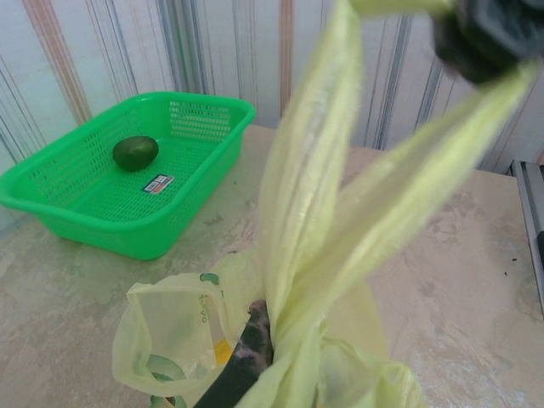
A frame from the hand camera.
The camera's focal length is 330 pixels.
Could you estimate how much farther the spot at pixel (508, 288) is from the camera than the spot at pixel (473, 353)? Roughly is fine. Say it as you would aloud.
sixty millimetres
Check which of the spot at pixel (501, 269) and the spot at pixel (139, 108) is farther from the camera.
the spot at pixel (139, 108)
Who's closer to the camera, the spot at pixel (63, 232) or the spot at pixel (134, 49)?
the spot at pixel (63, 232)
